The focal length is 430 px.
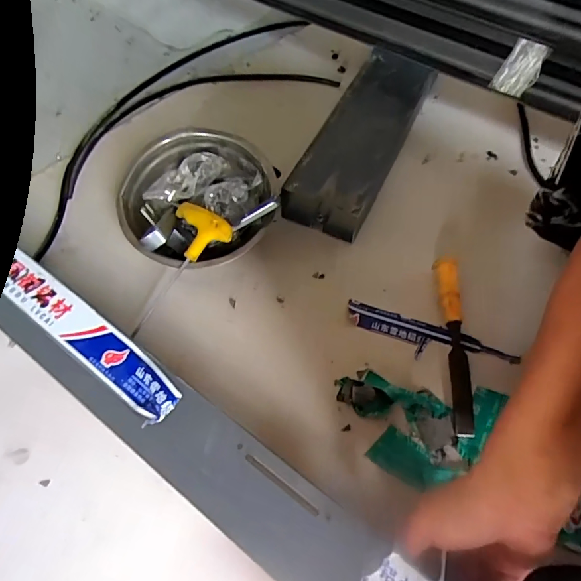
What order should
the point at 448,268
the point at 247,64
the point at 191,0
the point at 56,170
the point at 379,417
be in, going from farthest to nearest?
the point at 191,0, the point at 247,64, the point at 56,170, the point at 448,268, the point at 379,417

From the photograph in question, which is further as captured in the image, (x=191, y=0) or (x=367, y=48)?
(x=191, y=0)

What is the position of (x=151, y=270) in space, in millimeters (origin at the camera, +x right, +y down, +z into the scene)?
(-162, -23, 500)

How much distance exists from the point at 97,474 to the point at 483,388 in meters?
0.40

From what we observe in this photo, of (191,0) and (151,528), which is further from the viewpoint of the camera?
(191,0)

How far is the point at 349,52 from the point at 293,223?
1.133 ft

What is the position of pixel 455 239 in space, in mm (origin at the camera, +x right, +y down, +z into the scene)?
(221, -69, 576)

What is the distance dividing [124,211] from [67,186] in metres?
0.13

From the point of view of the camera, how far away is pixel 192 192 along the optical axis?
50.5 centimetres

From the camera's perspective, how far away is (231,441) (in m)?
0.34

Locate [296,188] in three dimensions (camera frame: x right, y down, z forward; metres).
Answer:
(0.008, -0.122, 0.514)

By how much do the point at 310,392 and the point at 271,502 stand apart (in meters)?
0.15

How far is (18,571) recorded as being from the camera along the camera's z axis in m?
0.37

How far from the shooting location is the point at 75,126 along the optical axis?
2.142ft

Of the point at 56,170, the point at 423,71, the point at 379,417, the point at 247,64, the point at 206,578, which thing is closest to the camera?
the point at 206,578

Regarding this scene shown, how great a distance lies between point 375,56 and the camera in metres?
0.66

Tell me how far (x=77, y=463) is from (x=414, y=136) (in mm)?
617

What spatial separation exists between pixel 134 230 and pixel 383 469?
0.37 metres

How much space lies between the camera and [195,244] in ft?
1.53

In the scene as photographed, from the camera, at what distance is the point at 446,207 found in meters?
0.61

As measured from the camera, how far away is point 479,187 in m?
0.62

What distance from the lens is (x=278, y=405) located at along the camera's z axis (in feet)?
1.44
